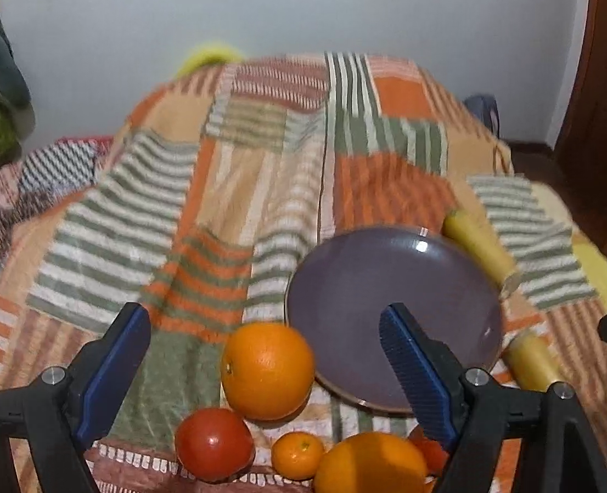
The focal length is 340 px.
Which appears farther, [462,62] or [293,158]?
[462,62]

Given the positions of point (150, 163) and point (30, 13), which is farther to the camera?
point (30, 13)

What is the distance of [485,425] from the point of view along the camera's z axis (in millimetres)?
59

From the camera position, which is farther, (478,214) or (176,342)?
(478,214)

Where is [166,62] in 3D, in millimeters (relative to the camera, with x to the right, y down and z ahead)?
(-541, -738, 1129)

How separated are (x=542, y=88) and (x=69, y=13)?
251.6cm

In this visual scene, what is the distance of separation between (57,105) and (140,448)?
1.537 metres

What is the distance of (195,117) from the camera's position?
1.542ft

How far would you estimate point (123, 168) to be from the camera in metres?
0.353

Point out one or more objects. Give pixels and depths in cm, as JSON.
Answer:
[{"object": "bigger orange fruit", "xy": [370, 477], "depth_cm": 14.5}, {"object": "tomato", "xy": [213, 445], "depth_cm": 16.4}, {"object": "purple plate", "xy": [366, 283], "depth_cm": 30.0}, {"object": "small tangerine", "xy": [298, 455], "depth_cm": 17.5}]

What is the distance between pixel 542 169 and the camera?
5.580 feet

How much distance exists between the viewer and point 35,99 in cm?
104.1

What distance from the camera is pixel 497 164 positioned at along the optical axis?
55.6 centimetres

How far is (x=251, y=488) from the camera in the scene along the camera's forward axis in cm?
17.4

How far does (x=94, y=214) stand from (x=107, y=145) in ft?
1.729

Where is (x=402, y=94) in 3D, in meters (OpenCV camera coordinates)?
(0.204, -0.295, 0.601)

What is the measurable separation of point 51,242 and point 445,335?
0.379 m

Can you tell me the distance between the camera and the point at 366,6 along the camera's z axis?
1.119m
